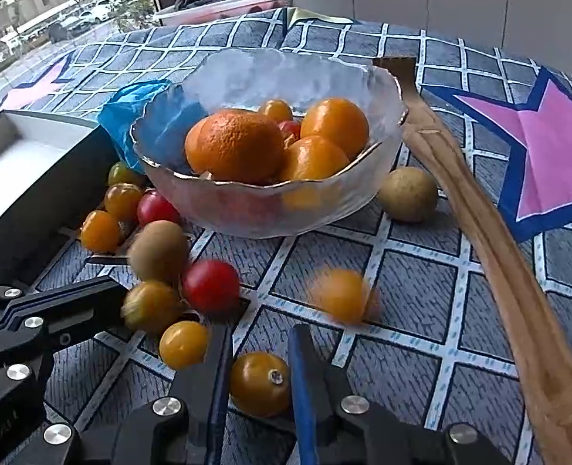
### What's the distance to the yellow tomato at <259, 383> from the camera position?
About 0.104 m.

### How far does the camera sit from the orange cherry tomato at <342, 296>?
About 0.126 m.

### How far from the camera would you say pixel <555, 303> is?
About 0.122 m.

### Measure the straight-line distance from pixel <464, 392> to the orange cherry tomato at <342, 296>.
About 0.058 m.

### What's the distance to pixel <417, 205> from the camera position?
About 0.151 m.

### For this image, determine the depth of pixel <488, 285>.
About 0.136 m.

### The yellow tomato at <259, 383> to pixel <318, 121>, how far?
About 0.120 m.

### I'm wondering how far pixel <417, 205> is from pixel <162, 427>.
About 0.130 m.

